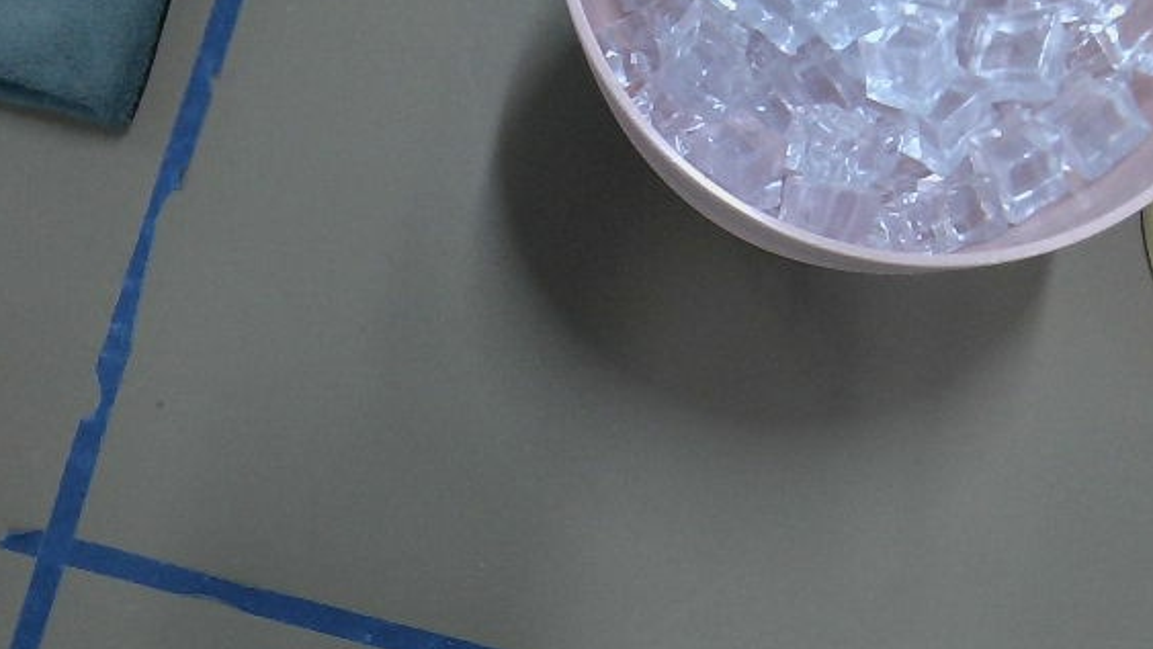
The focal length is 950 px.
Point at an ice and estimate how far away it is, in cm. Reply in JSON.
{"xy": [1098, 119], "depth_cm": 28.5}
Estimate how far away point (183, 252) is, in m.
0.336
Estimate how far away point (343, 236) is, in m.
0.338
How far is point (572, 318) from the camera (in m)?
0.338
